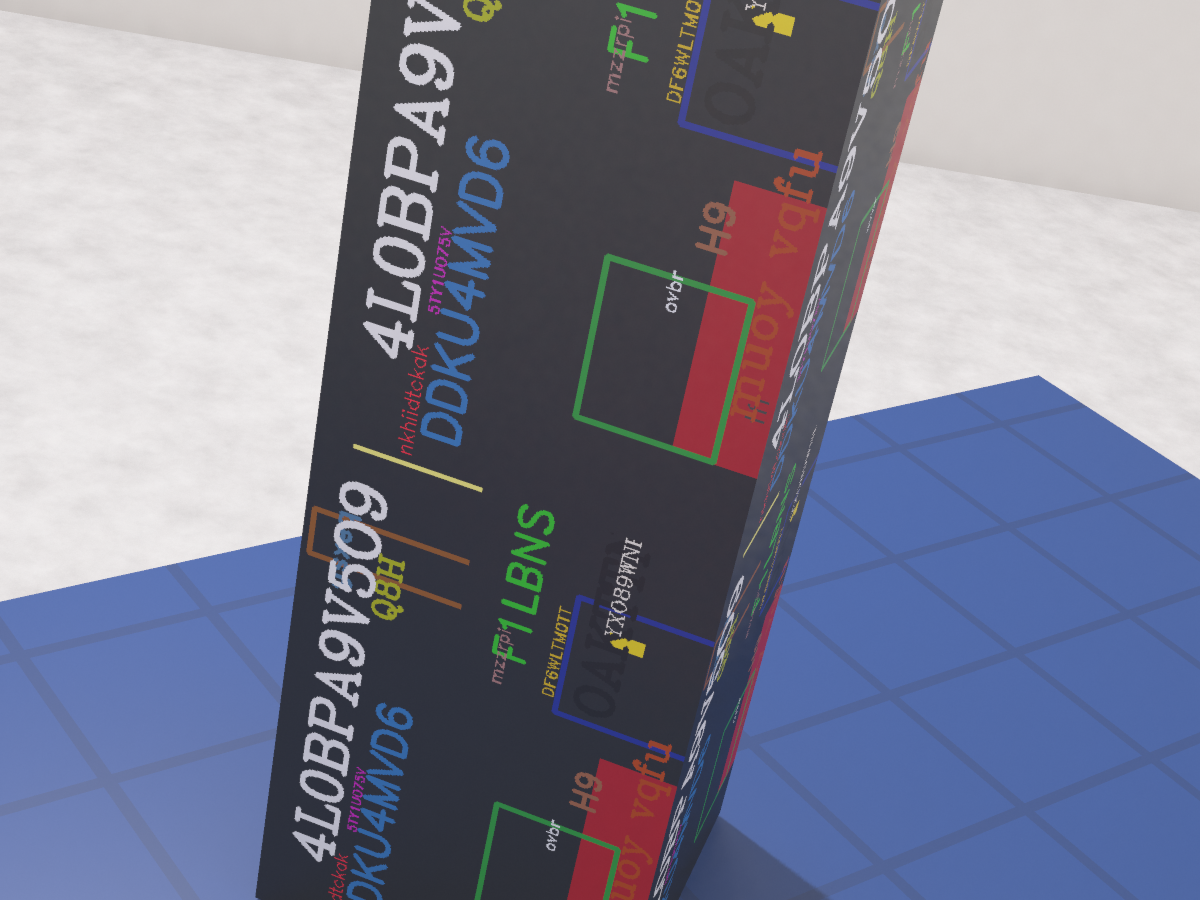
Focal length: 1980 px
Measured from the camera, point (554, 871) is 0.33 metres away.
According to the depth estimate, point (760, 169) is 0.26 metres from the camera.
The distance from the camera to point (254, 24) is 3.04 metres.
